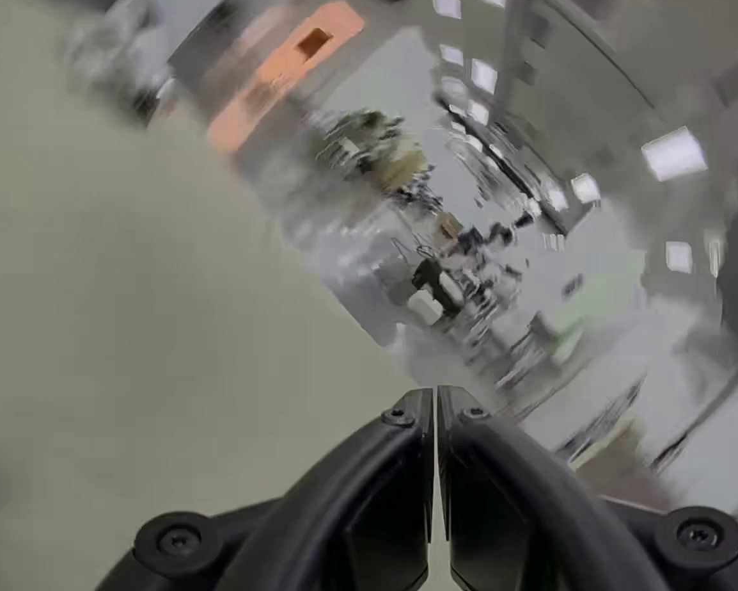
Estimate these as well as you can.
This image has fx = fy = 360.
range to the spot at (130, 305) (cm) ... 41
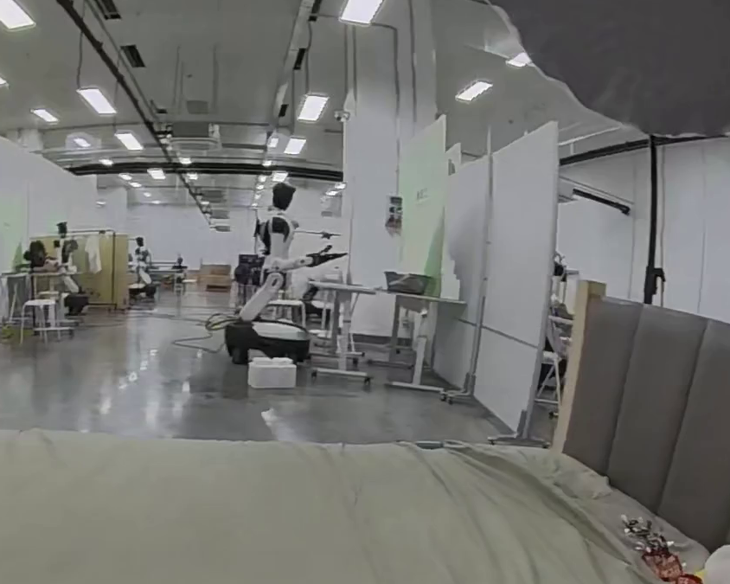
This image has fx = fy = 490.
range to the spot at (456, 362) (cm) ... 381
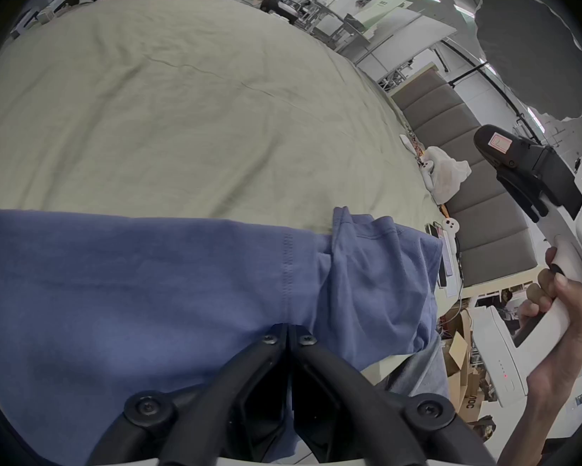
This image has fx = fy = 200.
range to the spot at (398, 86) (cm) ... 87
